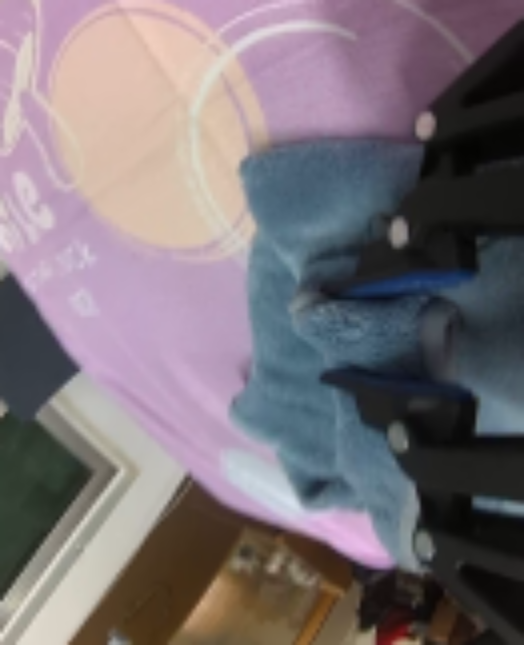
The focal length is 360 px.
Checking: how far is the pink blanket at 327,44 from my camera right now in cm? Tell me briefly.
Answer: Roughly 9.5 cm.
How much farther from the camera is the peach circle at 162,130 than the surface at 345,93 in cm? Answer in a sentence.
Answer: That's about 4.6 cm.
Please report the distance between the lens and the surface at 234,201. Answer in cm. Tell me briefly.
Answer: Maybe 16.6 cm.
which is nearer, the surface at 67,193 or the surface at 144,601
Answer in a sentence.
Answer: It's the surface at 67,193.
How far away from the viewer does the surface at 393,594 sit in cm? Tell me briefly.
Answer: Maybe 257.5 cm.
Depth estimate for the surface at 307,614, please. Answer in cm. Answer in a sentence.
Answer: That's 155.9 cm.
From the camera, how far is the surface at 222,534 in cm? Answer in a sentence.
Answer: I'd say 114.2 cm.
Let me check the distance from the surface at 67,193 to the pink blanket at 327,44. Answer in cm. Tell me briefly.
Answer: 20.8 cm or so.
